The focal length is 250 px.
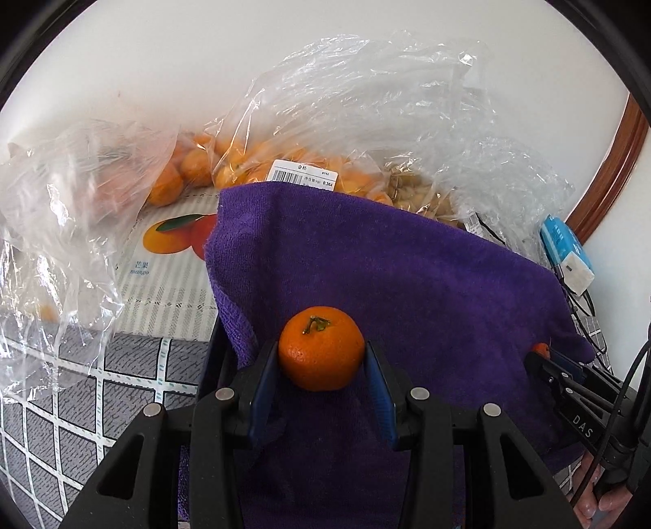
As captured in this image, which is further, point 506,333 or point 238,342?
point 506,333

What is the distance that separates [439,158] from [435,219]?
3.26 inches

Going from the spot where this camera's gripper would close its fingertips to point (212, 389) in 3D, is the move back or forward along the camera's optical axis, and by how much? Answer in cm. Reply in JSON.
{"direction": "back", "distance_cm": 4.1}

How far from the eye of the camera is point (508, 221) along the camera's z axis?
26.7 cm

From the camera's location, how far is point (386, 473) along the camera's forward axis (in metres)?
0.101

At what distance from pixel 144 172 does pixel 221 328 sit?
5.29 inches

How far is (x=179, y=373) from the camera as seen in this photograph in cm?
11.1

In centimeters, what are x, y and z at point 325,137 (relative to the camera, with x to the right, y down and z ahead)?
(0.4, -13.3, 20.3)

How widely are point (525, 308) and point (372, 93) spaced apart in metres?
0.268

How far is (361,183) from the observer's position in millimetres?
197

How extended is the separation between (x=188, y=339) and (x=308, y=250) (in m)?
0.097

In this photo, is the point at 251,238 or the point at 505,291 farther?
the point at 505,291

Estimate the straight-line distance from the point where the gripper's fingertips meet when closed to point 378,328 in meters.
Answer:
0.043

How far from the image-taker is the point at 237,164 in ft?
0.624

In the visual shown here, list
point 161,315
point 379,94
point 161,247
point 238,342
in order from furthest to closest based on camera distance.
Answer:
1. point 379,94
2. point 161,247
3. point 161,315
4. point 238,342

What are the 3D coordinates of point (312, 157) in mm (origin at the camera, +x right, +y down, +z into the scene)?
(-8, -108, 198)

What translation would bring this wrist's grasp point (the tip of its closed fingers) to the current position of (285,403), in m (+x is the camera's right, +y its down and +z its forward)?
(-0.018, 0.026, -0.016)

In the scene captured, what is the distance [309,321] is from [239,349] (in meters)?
0.033

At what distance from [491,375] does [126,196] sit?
287mm

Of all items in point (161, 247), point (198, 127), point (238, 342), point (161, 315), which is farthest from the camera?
point (198, 127)

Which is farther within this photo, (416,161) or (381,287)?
(416,161)

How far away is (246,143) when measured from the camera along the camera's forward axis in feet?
0.614

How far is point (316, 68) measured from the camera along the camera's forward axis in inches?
6.31

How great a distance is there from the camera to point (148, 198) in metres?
0.170

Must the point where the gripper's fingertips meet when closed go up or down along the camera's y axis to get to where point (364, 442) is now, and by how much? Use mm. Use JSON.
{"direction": "down", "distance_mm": 48}

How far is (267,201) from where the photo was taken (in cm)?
15.5

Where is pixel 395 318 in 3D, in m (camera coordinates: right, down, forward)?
(0.049, 0.024, 0.160)
